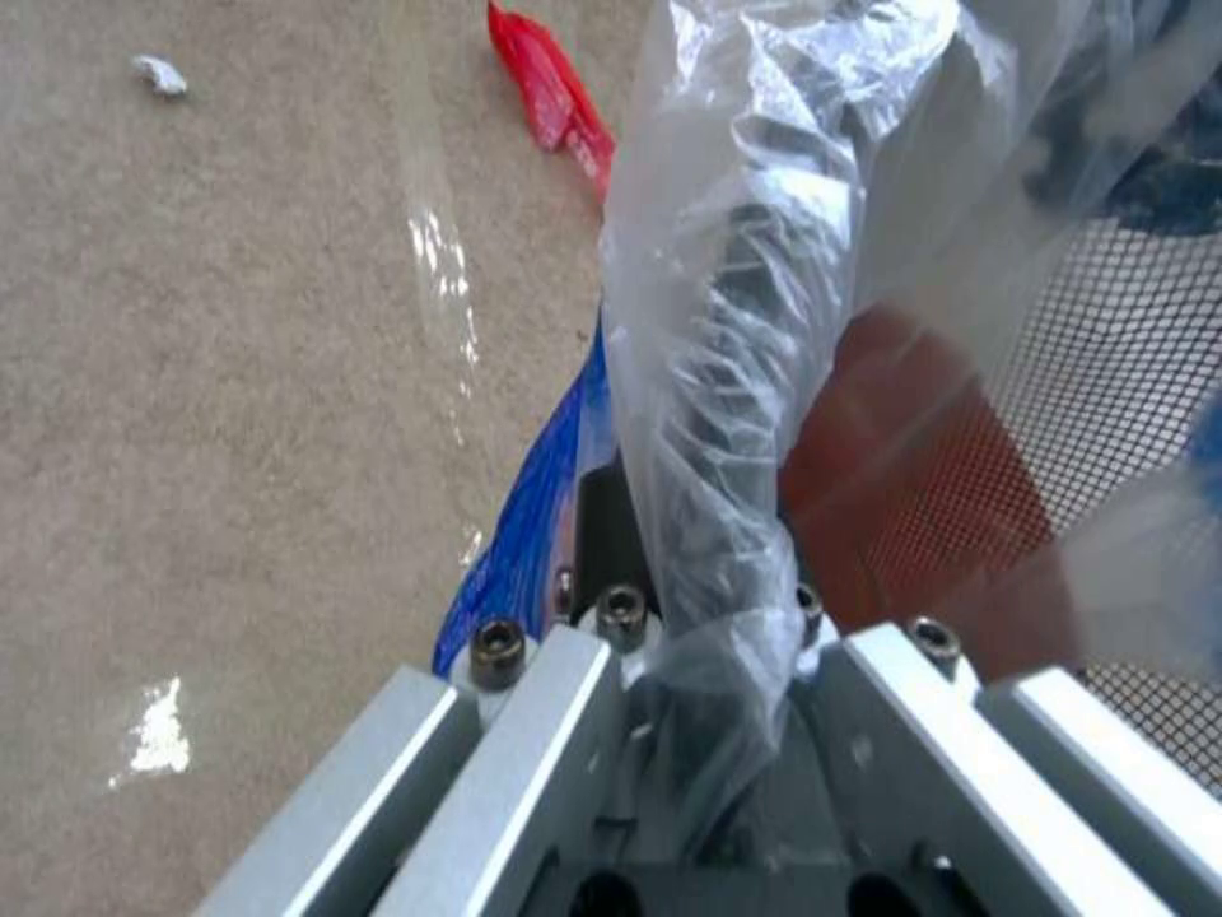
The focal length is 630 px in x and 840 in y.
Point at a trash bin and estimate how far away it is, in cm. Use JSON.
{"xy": [917, 510], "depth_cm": 21.6}
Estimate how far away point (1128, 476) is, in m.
0.185
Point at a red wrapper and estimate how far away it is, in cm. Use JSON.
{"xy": [555, 91], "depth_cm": 60.8}
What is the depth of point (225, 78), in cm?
52.7
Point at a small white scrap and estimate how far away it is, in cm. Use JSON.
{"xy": [159, 75], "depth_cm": 49.5}
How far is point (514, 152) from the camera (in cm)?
61.5
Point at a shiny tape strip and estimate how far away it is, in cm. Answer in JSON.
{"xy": [438, 273], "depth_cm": 53.5}
